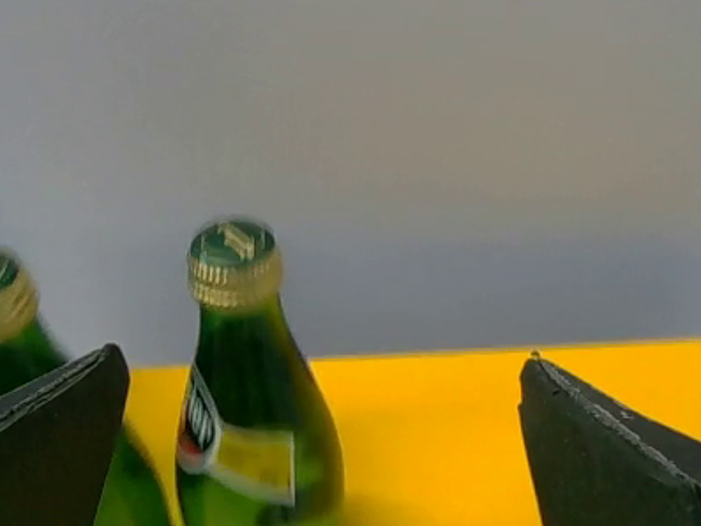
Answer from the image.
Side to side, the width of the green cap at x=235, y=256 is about 1in.
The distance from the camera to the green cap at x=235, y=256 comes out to 8in.
